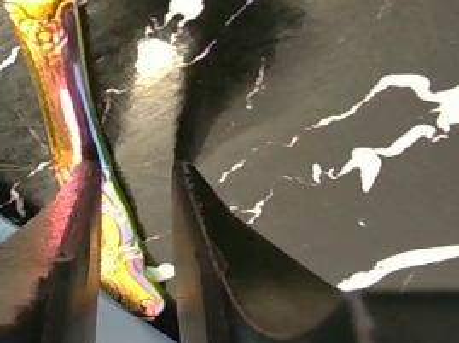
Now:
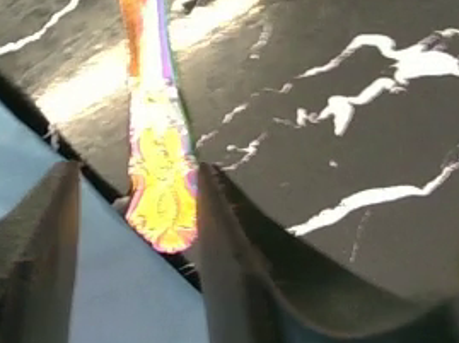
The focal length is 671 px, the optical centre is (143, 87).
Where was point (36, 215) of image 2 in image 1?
on the gripper
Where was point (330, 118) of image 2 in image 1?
[354, 173]
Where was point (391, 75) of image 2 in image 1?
[432, 122]
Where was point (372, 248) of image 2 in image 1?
hidden
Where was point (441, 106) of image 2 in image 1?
out of view
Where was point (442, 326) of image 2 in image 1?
on the gripper
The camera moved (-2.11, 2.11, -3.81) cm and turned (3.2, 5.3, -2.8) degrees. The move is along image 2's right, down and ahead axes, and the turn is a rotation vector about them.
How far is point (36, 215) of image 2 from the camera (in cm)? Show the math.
Match in image 1: it moves with the camera, so can't triangulate
Depth: about 10.9 cm
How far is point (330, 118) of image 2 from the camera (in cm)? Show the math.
Match in image 1: (354, 173)
Lens distortion: small
With the camera's turn undone = (354, 173) rotated by (-3.2, -5.3, 2.8) degrees = (284, 217)
Shift in y = 217 - 118 = 99 px
Pixels from centre = 217 - 87 = 130 px
Depth = (focal length * move down - pixels from centre * move ahead) / shift = (671 * 2.11 - 130 * (-3.81)) / 99 = (1415.81 - (-495.3)) / 99 = 1911.11 / 99 = 19.3 cm
